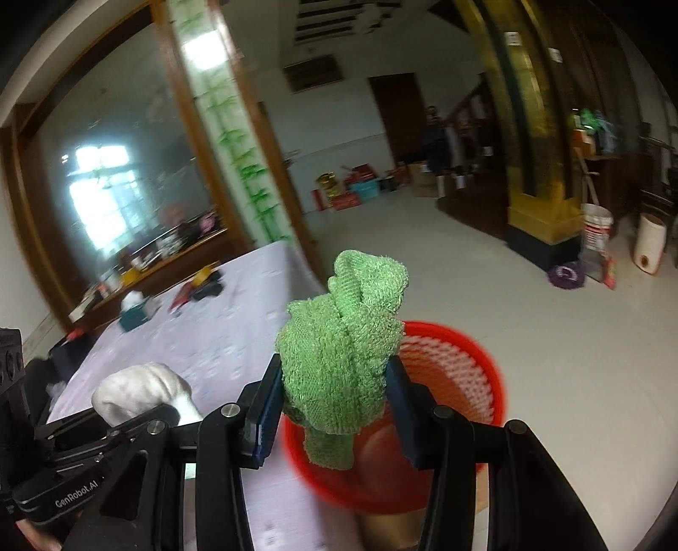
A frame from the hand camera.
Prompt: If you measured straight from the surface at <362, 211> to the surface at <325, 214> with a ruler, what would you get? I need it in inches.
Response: 28.8 inches

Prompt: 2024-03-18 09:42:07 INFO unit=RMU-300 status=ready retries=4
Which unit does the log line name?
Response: The log line names unit RMU-300.

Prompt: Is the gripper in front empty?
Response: No, it is holding a bunched-up green cloth.

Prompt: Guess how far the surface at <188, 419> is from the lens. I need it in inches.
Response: 5.2 inches

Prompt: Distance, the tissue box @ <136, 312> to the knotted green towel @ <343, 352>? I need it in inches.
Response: 33.6 inches

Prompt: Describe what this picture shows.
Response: A black gripper holds a bunched green cloth over a red basket beside a cloth-covered table, in a large room with a pale floor, a big mirror and a gold-coloured pillar.

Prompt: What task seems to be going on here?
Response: Cloths seem to be being moved by grippers between the table and the red basket.

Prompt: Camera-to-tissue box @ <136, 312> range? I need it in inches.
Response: 26.1 inches

